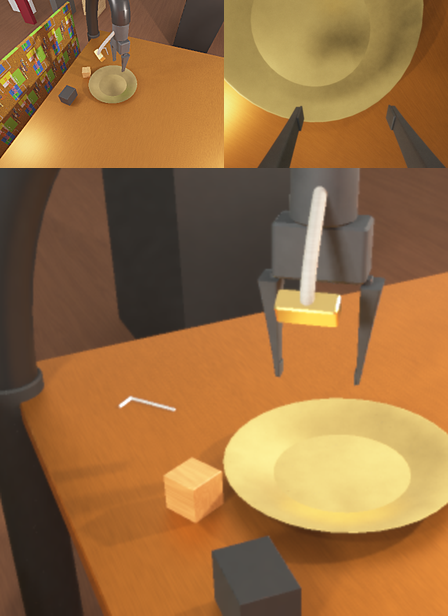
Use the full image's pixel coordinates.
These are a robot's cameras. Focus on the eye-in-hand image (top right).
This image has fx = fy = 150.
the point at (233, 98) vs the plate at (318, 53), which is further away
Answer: point at (233, 98)
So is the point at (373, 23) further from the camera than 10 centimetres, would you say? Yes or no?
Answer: Yes
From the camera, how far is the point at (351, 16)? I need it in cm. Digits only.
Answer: 18.8
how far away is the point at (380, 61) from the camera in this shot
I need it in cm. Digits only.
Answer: 20.9
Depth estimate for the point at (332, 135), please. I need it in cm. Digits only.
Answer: 29.1
